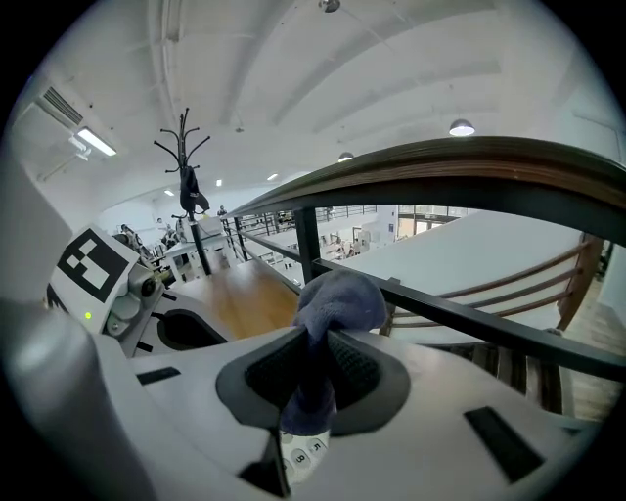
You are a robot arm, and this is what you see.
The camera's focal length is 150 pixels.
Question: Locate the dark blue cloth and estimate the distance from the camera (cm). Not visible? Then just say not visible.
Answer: (x=333, y=298), 10.7 centimeters

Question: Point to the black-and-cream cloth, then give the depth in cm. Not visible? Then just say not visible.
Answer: not visible

